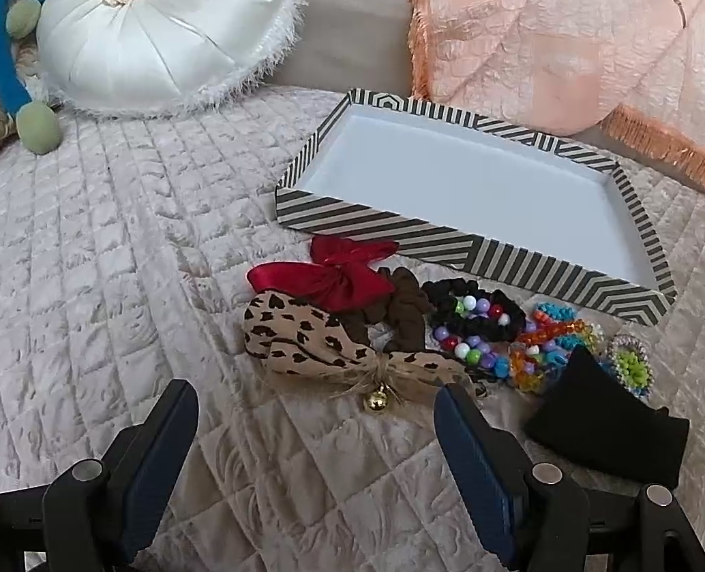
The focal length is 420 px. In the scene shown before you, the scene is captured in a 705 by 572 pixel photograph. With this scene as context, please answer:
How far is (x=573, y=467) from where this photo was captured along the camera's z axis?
0.657ft

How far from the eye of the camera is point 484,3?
1.406 feet

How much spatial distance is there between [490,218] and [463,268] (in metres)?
0.080

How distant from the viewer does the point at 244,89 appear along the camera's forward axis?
0.469 meters

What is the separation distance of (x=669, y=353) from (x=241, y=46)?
21.04 inches

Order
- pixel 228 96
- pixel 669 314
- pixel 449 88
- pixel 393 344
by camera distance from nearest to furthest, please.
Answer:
pixel 393 344
pixel 669 314
pixel 228 96
pixel 449 88

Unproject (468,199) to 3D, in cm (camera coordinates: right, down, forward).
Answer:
(10.7, -7.9, 37.1)

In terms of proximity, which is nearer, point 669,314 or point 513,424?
point 513,424

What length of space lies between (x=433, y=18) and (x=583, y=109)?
0.235 meters

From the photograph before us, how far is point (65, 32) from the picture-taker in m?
0.383

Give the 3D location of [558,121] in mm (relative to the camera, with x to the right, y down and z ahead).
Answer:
(290, -227, 505)

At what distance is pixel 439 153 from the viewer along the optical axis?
427mm

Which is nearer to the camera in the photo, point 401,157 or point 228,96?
point 401,157

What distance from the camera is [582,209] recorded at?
390mm

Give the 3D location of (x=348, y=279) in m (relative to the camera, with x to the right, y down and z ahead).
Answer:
(-0.003, -0.004, 0.248)

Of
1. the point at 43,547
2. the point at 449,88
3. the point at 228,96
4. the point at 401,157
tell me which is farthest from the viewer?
the point at 449,88

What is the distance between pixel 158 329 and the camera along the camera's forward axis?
0.791 ft

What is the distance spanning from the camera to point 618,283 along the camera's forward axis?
0.267m

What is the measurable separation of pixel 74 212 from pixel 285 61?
1.338 ft

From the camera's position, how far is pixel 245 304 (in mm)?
268

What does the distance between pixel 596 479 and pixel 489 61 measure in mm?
515

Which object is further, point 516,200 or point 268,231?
point 516,200

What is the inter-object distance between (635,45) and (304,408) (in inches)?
23.60
